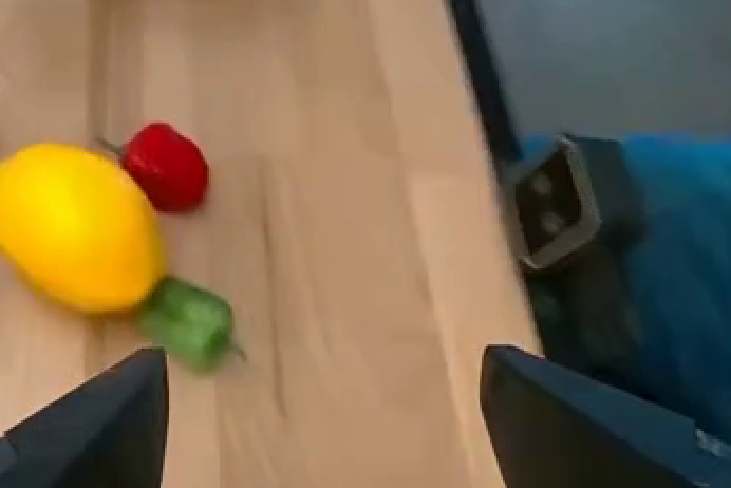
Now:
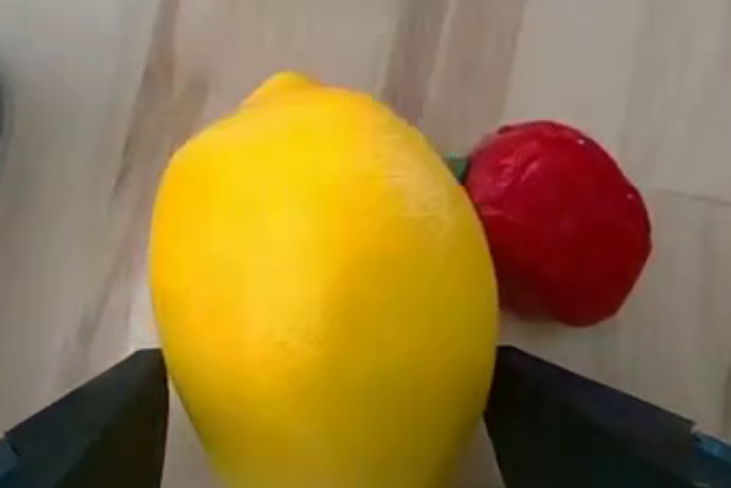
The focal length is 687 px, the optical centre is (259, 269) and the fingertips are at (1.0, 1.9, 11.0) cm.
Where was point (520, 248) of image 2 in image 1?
[154, 181]
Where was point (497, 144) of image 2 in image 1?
[138, 139]
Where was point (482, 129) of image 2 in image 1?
[132, 135]
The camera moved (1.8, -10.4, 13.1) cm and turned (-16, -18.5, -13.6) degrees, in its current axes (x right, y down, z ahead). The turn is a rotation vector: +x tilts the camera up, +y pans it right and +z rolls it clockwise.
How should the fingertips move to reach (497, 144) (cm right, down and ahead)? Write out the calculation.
Same point in image 1: (138, 139)
Lens distortion: small
With the camera's turn undone = (138, 139) rotated by (16, 18.5, 13.6) degrees = (423, -78)
Parallax in y = -78 - 144 = -222 px
Pixels from centre = -78 - 269 = -347 px
Depth = (focal length * move down - pixels from centre * move ahead) / parallax = (687 * (-10.4) - (-347) * 13.1) / (-222) = (-7144.8 - (-4545.7)) / (-222) = -2599.1 / (-222) = 11.7 cm
Right of the camera = (x - centre x) * depth / focal length = (497 - 259) * 11.7 / 687 = 4.1 cm
Down from the camera = (y - centre y) * depth / focal length = (144 - 269) * 11.7 / 687 = -2.1 cm
From the fingertips = (right, down, depth) - fingertips = (4.1, -2.1, 11.7) - (1.0, 1.9, 11.0) = (3.1, -4.0, 0.7) cm
Between the fingers? no
